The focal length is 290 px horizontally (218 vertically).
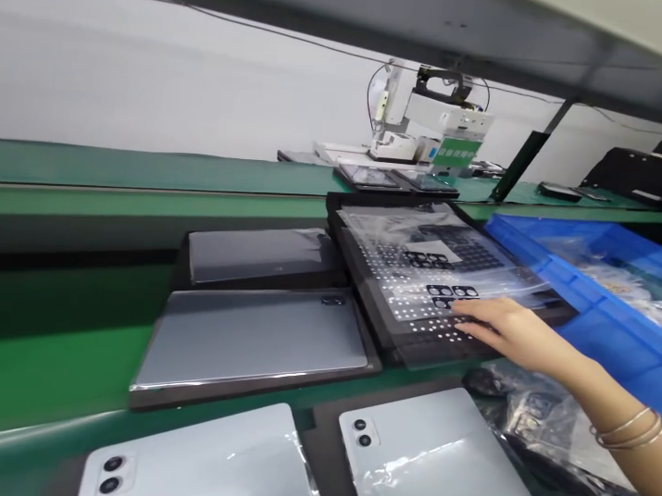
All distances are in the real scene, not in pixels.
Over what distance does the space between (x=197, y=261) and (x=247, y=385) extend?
270mm

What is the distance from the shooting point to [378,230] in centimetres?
51.5

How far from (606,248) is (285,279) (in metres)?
0.73

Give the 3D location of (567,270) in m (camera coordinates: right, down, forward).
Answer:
(0.352, 0.043, 0.394)

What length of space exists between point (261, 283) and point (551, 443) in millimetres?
453

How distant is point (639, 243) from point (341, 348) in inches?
27.44

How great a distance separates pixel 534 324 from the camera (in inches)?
9.88

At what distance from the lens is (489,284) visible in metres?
0.41

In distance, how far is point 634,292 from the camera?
49.1cm

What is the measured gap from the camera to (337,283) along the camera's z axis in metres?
0.49

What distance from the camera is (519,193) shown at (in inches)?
48.91

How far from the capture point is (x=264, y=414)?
0.28 meters

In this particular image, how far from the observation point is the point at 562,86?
0.76m

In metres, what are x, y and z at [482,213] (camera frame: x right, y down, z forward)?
(0.543, -0.162, 1.017)

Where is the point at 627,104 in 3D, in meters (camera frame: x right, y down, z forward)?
(0.834, -0.531, 0.793)

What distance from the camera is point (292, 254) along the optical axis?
1.766ft
